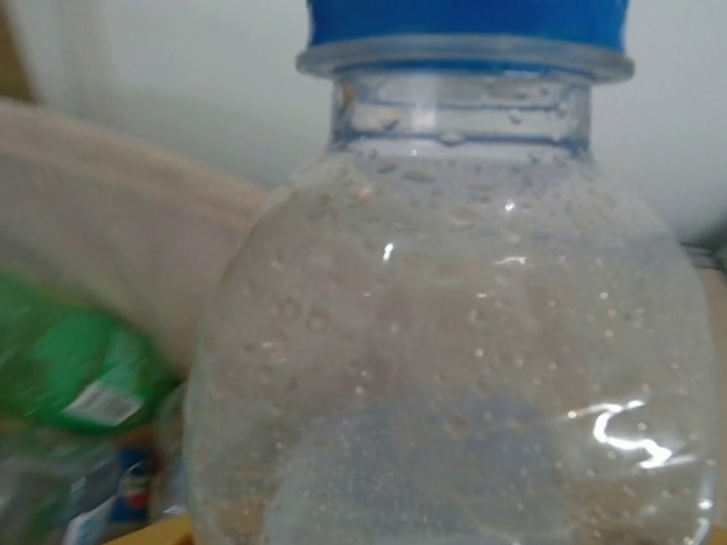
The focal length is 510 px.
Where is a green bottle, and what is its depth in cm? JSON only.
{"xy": [79, 371], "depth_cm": 23.8}
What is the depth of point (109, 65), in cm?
46.8
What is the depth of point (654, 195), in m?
0.769
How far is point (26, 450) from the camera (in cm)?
23.7
